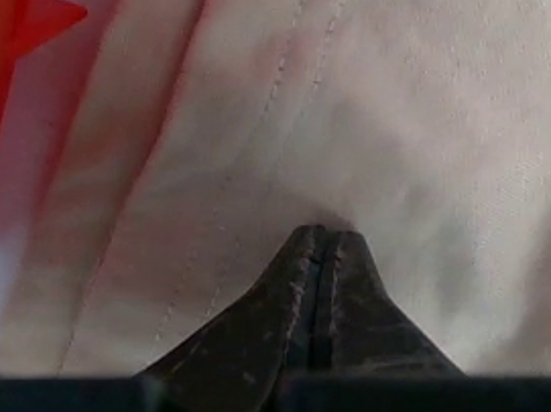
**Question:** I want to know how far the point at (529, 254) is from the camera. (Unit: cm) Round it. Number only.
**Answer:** 15

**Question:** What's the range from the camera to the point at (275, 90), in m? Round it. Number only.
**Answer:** 0.14

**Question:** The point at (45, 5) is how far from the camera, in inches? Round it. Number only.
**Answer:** 5

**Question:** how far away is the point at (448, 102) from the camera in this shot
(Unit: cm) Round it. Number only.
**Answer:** 14

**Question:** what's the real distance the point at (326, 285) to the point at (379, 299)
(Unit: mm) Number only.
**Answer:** 10

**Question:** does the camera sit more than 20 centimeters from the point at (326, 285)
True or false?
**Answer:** false

